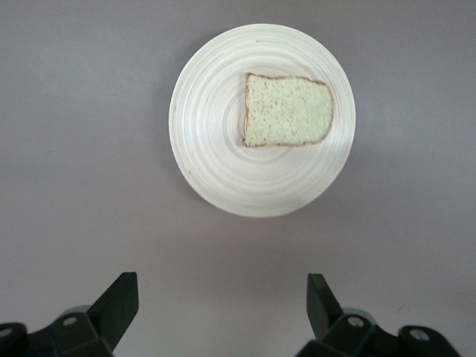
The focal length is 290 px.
In the wrist camera, up or down from the end effector centerline, how far is the plate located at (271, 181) (centimeters)? Roughly is fine. Spell it out. Up three centimetres
What's the left-right separation from the fingertips to the plate (centimeters)? Roughly is fine. Spell it out. Right six centimetres
the 3d offset from hand to the bread in hand frame
Report lengths in centimeters. Roughly is fine. Spell it out. Right nine centimetres, up fifteen centimetres and forward thirty-two centimetres
How much does the wrist need to advance for the fingertips to be even with the plate (centimeters)? Roughly is fine. Spell it out. Thirty-five centimetres
